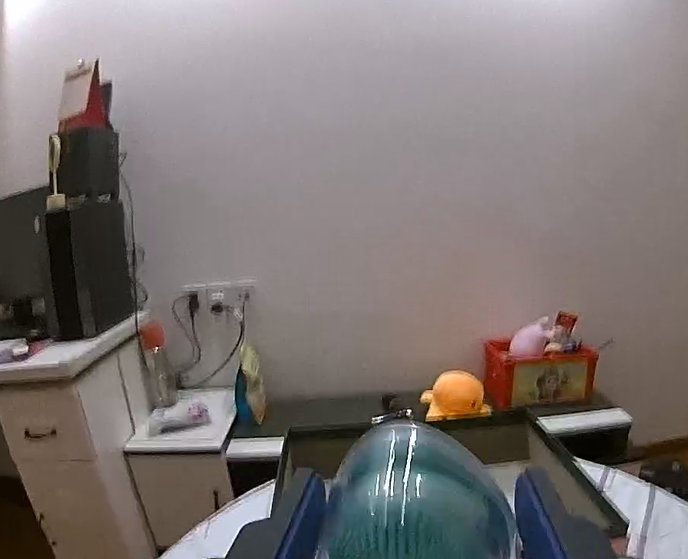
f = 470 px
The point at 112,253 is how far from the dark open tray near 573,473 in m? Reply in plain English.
My estimate is 1.32 m.
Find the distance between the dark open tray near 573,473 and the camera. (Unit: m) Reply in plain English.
Looks like 0.37 m.
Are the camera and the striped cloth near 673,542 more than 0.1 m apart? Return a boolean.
True
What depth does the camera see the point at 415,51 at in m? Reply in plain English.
Close to 1.39 m.
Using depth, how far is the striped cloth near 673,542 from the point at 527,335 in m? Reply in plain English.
Estimated: 1.09 m.
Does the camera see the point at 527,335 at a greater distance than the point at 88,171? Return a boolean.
True
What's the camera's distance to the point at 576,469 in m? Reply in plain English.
Close to 0.37 m.
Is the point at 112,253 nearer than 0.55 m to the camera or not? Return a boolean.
False
